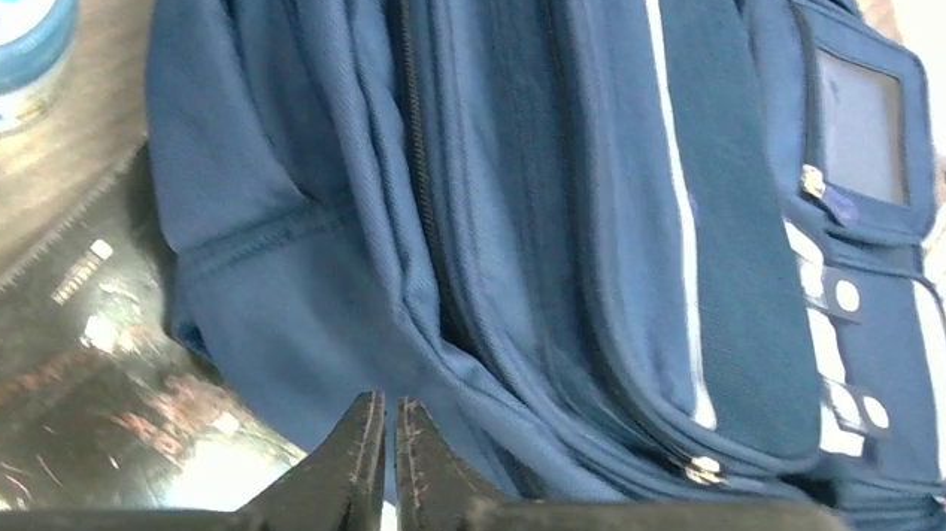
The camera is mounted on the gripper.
how much further does the gripper need to advance to be level with the bag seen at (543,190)
A) 78 millimetres
B) 21 millimetres
C) 40 millimetres
D) 151 millimetres
A
Could you work out how far sideways the hand must move to line up with the bag?
A) right by 49 millimetres
B) left by 49 millimetres
A
